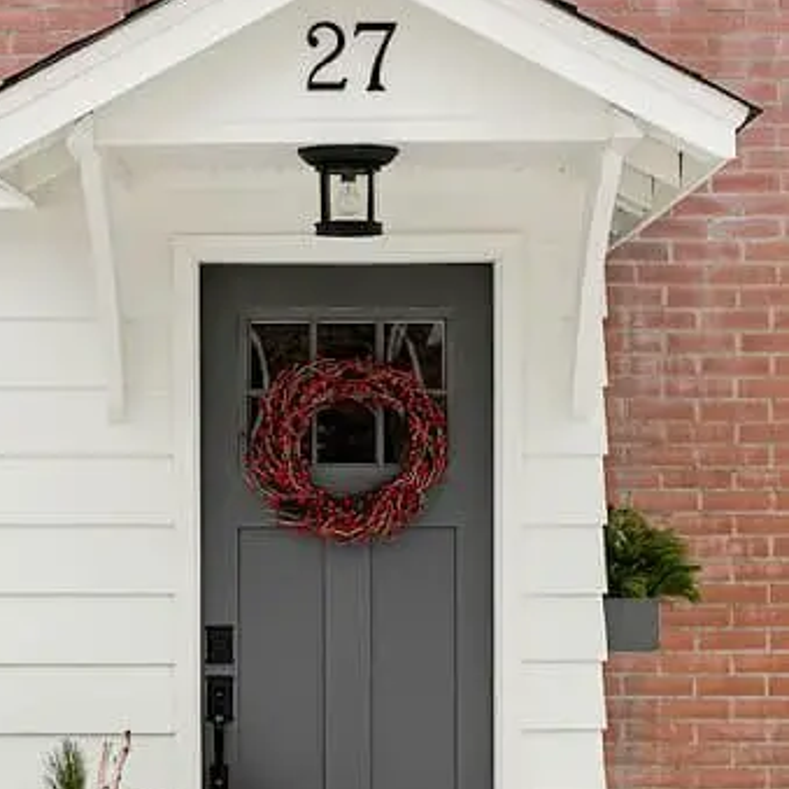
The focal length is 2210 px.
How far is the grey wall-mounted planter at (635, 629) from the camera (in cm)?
669.1
